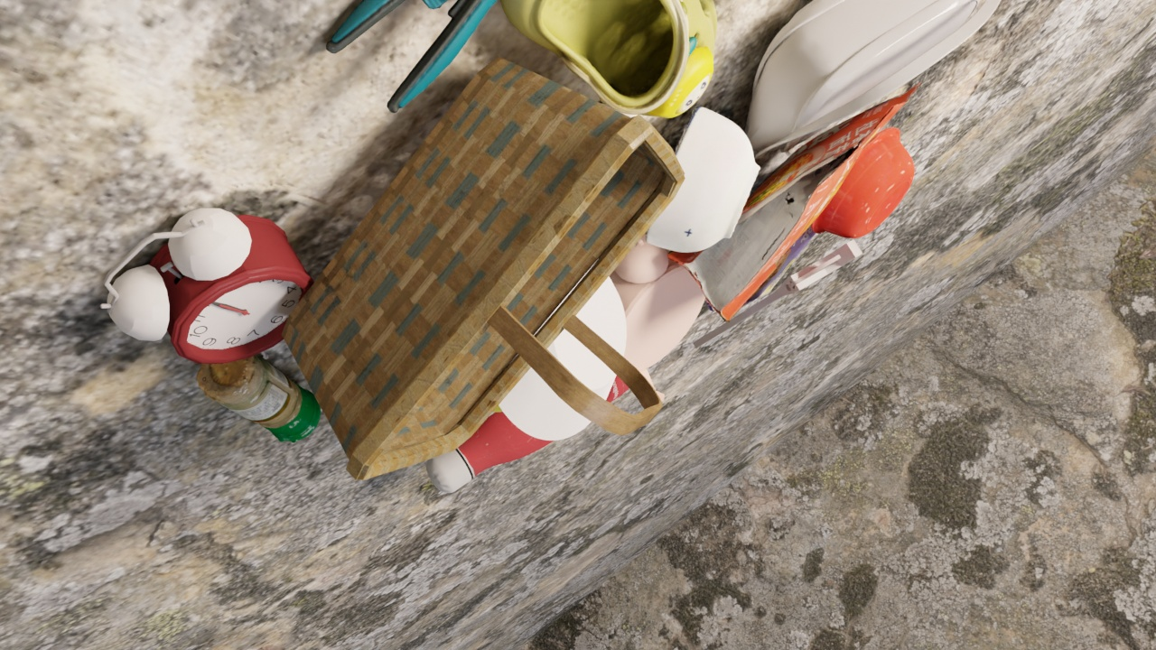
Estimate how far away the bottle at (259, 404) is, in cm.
58.0
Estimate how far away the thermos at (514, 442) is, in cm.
86.6
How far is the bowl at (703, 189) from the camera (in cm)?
64.9
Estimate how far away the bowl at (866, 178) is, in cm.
85.0
